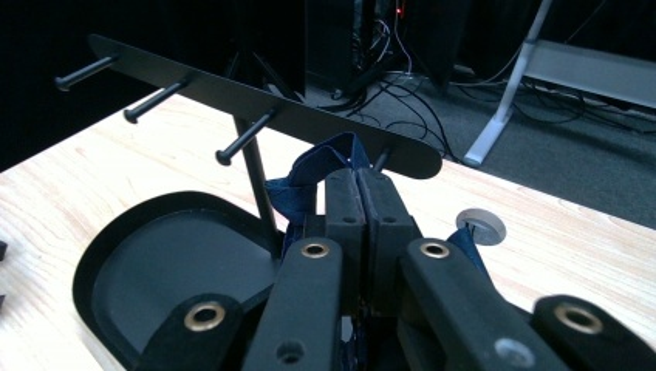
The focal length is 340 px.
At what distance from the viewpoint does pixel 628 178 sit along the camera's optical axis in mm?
1301

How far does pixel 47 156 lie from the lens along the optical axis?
1.503 feet

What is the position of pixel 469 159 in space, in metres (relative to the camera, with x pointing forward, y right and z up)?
(1.352, 0.572, 0.102)

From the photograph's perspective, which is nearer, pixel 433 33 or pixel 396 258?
pixel 396 258

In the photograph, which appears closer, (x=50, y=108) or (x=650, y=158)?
(x=50, y=108)

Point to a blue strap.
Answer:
(310, 181)

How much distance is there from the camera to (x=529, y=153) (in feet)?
4.64

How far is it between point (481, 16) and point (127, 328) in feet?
6.29

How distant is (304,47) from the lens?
154.6 centimetres

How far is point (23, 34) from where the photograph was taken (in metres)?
0.81

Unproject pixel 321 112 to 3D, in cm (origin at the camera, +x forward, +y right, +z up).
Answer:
(16.4, -0.3, 3.6)

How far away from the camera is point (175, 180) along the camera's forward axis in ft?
1.37

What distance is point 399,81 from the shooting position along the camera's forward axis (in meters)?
1.85

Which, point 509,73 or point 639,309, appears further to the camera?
point 509,73

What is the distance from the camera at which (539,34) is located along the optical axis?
1.31 meters

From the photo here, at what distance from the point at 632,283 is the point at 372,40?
169.8 cm

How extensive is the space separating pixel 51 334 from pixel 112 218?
0.420 ft

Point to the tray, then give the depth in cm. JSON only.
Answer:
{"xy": [146, 271], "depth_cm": 32.2}

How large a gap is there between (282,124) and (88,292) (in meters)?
0.26

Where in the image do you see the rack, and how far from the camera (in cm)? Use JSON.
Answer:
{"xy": [256, 96], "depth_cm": 18.0}
